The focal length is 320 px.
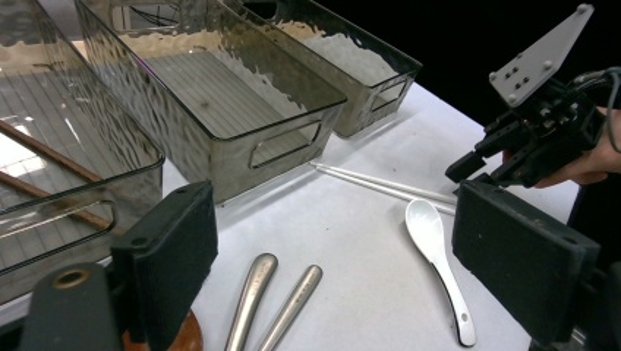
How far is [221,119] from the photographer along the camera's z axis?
0.357 m

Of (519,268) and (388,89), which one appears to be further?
(388,89)

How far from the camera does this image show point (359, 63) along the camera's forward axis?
1.657ft

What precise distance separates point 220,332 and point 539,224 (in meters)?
0.199

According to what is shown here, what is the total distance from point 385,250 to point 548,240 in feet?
0.777

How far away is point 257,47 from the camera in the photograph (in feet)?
1.252

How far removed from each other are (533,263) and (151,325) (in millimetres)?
84

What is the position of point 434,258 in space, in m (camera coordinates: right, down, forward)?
(0.113, 0.075, 0.290)

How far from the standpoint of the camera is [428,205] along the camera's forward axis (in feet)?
1.071

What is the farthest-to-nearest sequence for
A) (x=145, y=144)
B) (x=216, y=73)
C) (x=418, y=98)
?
(x=418, y=98) > (x=216, y=73) > (x=145, y=144)

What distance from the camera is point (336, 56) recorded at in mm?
528

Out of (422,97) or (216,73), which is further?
(422,97)

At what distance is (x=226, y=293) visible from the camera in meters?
0.227

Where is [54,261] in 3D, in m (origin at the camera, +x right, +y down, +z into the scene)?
(-0.151, 0.050, 0.186)

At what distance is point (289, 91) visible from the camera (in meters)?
0.369

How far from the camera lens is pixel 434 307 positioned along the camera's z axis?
267 millimetres

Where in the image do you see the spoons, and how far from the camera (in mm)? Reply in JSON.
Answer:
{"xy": [251, 300], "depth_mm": 223}

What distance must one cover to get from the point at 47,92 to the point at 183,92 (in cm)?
12.6
